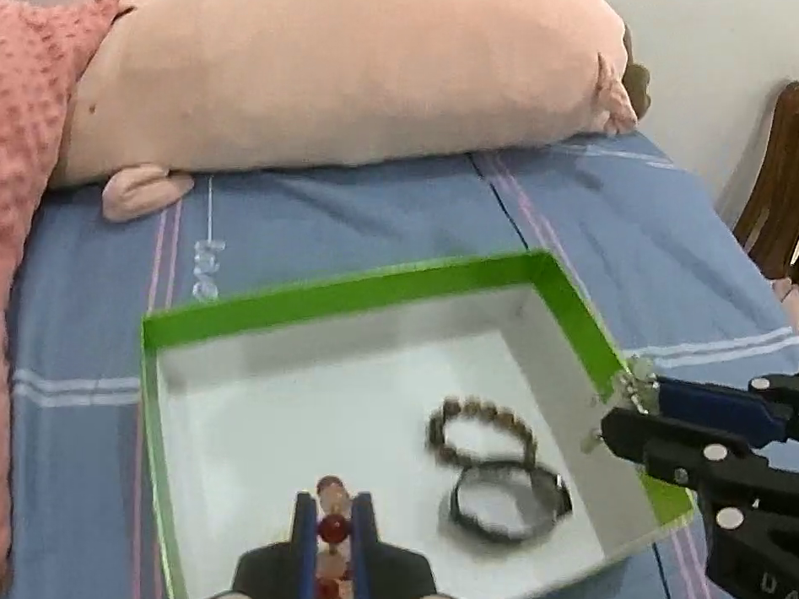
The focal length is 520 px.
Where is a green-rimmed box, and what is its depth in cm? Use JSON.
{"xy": [275, 390], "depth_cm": 33.5}
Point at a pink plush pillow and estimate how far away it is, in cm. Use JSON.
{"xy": [336, 51], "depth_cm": 37.6}
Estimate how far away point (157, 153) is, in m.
0.41
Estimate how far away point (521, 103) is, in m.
0.42
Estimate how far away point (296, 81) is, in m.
0.39
